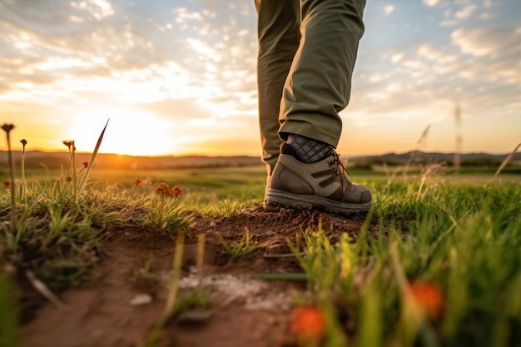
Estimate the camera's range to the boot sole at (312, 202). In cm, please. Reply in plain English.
Approximately 111.2 cm.
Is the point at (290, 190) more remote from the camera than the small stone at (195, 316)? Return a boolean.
true
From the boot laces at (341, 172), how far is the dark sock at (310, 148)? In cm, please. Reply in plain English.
Somewhere around 13.3 cm.
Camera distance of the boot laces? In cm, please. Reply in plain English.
I'd estimate 116.1 cm.
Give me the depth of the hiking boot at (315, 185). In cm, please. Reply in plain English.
About 110.4 cm from the camera.
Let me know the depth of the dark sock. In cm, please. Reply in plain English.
Around 109.0 cm.
